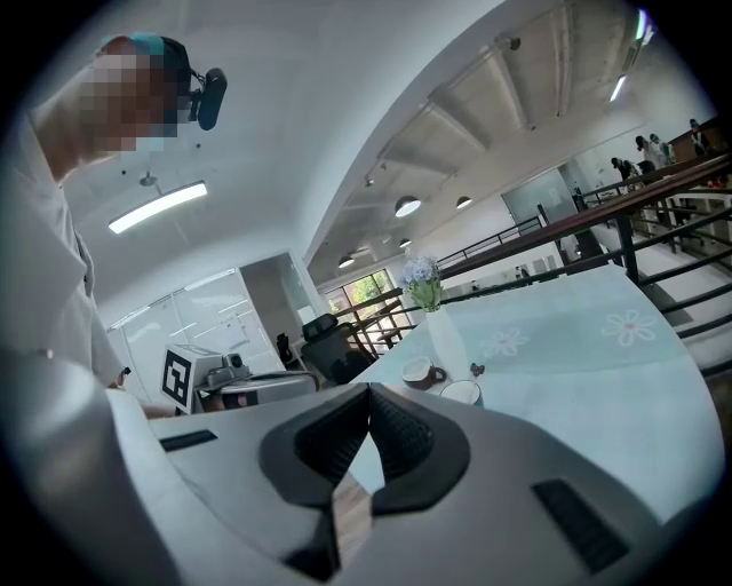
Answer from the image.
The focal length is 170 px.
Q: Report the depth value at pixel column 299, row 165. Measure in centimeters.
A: 199.3 cm
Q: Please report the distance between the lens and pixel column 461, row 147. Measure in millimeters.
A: 3288 mm
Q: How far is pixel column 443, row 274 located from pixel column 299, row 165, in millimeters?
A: 2393 mm
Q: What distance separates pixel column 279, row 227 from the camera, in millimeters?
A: 2757 mm
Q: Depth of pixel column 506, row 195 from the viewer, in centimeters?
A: 409.6 cm
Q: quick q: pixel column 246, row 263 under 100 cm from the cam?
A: nope
